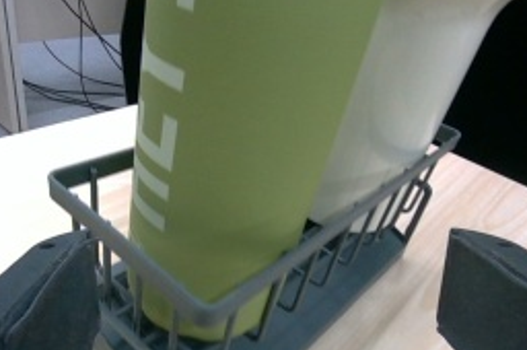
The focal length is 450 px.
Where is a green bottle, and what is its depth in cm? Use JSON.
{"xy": [258, 38], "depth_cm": 11.7}
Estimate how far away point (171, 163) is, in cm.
14.3
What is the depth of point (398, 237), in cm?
33.3
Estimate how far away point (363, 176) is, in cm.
24.5
